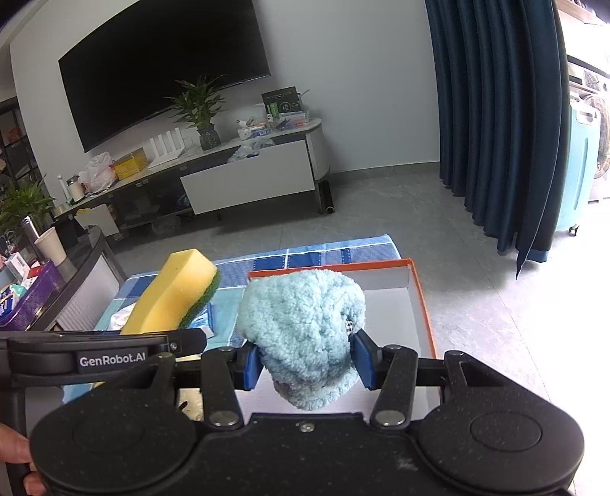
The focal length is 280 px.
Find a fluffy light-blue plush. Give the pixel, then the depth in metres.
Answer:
(301, 324), 0.109 metres

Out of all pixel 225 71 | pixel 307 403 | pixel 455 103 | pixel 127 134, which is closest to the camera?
pixel 307 403

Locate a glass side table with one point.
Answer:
(65, 273)

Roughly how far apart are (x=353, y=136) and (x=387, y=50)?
548 mm

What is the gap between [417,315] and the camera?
12.21 inches

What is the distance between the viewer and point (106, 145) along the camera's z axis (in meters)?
1.415

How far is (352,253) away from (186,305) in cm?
33.3

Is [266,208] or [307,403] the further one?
[266,208]

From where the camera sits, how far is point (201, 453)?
0.044m

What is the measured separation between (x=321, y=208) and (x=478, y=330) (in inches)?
38.06

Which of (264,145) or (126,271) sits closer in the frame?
(264,145)

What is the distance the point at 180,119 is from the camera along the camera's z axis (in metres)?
1.226

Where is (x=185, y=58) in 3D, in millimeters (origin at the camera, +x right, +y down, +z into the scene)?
(-640, -1093, 1091)

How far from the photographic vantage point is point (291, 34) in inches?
43.57

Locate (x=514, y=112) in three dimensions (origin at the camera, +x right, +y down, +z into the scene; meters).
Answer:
(0.642, -0.477, 0.604)

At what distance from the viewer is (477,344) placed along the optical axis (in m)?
0.660

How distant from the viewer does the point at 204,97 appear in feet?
3.789

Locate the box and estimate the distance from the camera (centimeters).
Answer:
[419, 301], 29.8 centimeters

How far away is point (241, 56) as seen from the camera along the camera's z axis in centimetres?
112.2

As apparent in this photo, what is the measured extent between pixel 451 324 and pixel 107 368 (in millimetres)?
829
